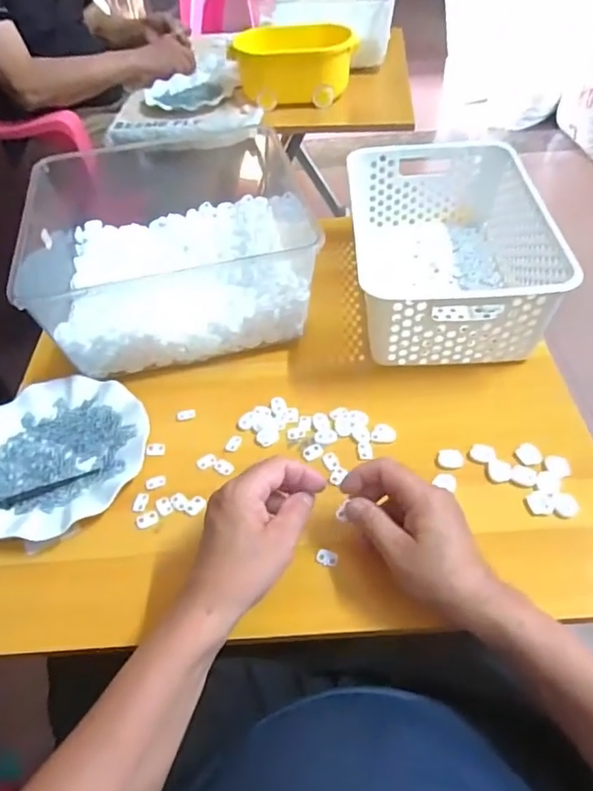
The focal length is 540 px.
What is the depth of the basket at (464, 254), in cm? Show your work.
Edge pixels: (356, 271), (583, 271)
Physical size ≈ 27.0 cm
Size in the image = 583 − 356 = 227 px
Distance from the camera = focal length × physical size / size in the image = 540 × 27.0 / 227 = 64.2 cm
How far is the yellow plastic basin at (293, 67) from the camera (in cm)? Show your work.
Edge pixels: (229, 49), (357, 45)
Physical size ≈ 26.0 cm
Size in the image = √((357 − 229)² + (49 − 45)²) = 128 px
Distance from the camera = focal length × physical size / size in the image = 540 × 26.0 / 128 = 109.7 cm
